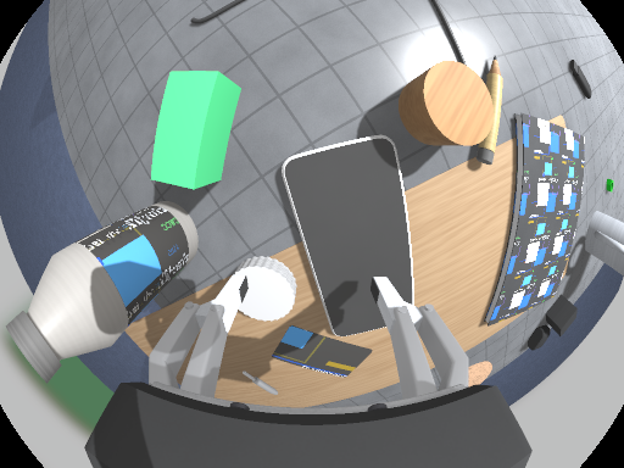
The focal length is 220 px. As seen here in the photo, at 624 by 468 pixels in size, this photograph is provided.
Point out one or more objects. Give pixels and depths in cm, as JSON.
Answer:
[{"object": "cylinder", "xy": [447, 106], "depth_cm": 8.3}, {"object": "cap", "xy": [267, 288], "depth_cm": 14.7}, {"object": "plug", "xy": [262, 384], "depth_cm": 20.9}, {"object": "card", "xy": [319, 352], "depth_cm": 19.0}, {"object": "block", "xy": [194, 128], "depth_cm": 9.2}, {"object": "bottle", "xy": [102, 285], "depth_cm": 6.4}]

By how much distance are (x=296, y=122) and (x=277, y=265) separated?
9.5 cm

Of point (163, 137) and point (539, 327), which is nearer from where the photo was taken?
point (163, 137)

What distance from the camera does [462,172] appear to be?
5.05 inches

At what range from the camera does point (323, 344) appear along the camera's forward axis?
0.18 meters

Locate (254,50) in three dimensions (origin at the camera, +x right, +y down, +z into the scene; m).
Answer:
(-0.038, -0.119, 0.105)

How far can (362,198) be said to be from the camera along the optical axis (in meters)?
0.13

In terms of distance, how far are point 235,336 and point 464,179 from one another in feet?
0.78

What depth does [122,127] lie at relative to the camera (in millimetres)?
121

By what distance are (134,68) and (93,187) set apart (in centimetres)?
11.9

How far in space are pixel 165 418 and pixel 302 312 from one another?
0.486ft

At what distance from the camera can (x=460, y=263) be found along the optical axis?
154 millimetres

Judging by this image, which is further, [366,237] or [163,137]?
[366,237]

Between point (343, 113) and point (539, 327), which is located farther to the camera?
point (539, 327)

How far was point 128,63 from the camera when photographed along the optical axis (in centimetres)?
10.0

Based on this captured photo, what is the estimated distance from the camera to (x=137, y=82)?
0.353 feet

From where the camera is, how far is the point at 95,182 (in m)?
0.14

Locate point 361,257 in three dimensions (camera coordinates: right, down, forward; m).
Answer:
(0.033, 0.016, 0.145)
